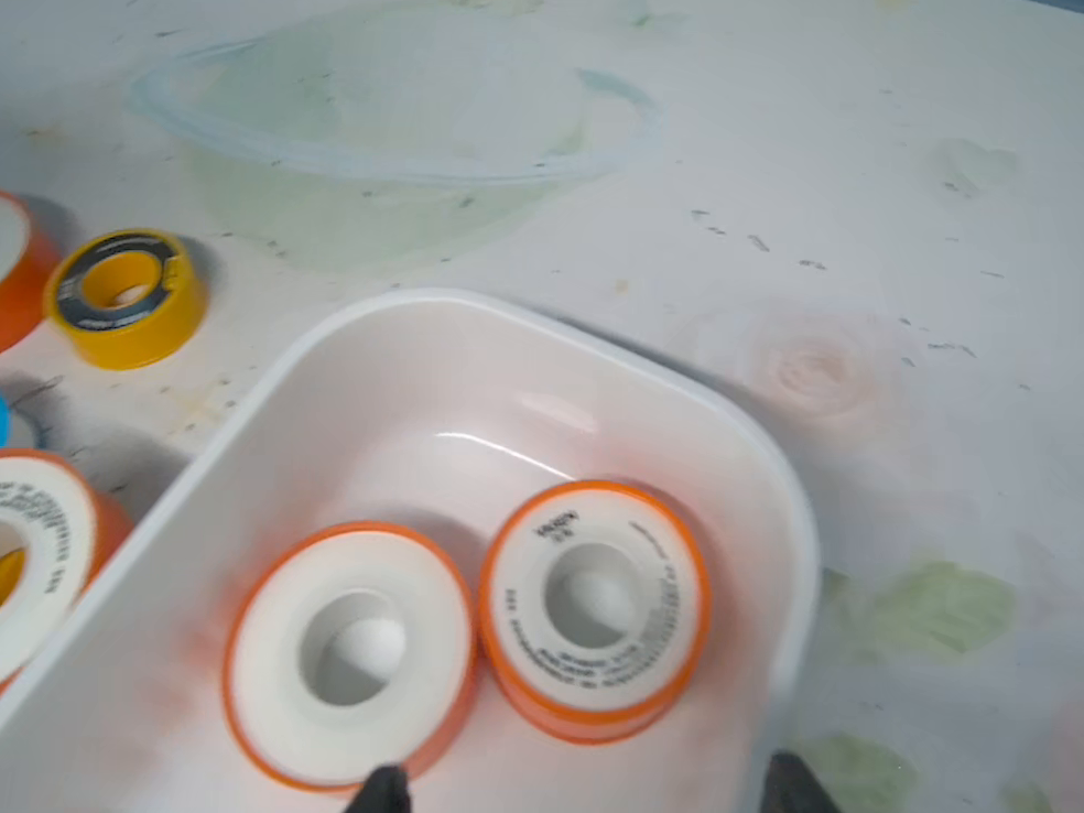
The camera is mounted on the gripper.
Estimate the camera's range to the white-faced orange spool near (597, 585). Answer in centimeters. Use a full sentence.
The white-faced orange spool near (597, 585) lies at roughly 24 centimeters from the camera.
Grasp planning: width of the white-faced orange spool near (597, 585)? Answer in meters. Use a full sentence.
A gripper closing on the white-faced orange spool near (597, 585) needs an opening of about 0.07 meters.
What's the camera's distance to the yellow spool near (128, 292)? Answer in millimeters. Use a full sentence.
The distance from the camera to the yellow spool near (128, 292) is 320 millimeters.
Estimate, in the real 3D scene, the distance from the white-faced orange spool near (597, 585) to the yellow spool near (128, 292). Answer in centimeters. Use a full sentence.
The direct distance between the white-faced orange spool near (597, 585) and the yellow spool near (128, 292) works out to 23 centimeters.
